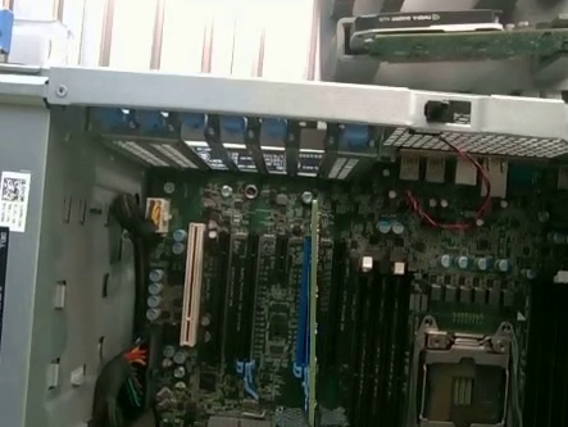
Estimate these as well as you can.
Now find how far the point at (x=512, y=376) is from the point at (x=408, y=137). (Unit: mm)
As the crow flies, the point at (x=408, y=137) to the point at (x=512, y=376) is 190 millimeters.
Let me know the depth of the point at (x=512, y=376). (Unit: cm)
From where the picture was taken, the point at (x=512, y=376) is about 35.2 centimeters away.
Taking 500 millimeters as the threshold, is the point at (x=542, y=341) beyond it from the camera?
No
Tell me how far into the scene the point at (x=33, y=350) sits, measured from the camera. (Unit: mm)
From the lens, the point at (x=33, y=350) is about 223 millimeters away.
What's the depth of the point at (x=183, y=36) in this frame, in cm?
The point at (x=183, y=36) lies at roughly 39.5 centimeters from the camera.
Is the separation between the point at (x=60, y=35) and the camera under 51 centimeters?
Yes
